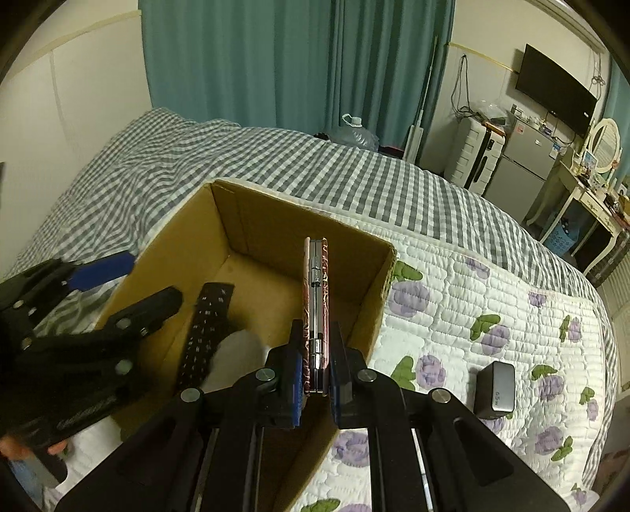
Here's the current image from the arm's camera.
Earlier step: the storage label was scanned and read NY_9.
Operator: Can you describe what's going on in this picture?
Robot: Black gripper jaws hold a thin patterned item upright over an open cardboard box on a bed. The bed has a checked cover and a white quilt with purple flowers, and a dark remote-like object is in the box. Teal curtains, a wall-mounted screen, a small fridge and a dressing table with a mirror are in the background.
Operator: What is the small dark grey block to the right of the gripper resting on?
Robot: It is resting on the white quilt with purple flowers.
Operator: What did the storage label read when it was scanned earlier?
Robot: It read NY_9.
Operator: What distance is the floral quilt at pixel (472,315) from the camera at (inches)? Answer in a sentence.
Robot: The image puts the floral quilt at pixel (472,315) at a depth of 9.7in.
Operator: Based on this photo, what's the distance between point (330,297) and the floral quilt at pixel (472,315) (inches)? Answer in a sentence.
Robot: The vector from point (330,297) to the floral quilt at pixel (472,315) has a length of 7.0in.
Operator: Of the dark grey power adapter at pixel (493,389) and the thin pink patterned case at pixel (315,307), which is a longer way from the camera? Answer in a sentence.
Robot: In terms of distance to the camera, between the dark grey power adapter at pixel (493,389) and the thin pink patterned case at pixel (315,307) the larger belongs to the dark grey power adapter.
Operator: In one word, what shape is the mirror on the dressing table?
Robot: Oval
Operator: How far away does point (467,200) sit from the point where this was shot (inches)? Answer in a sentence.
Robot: Along the camera's viewing axis, point (467,200) is 14.3in out.
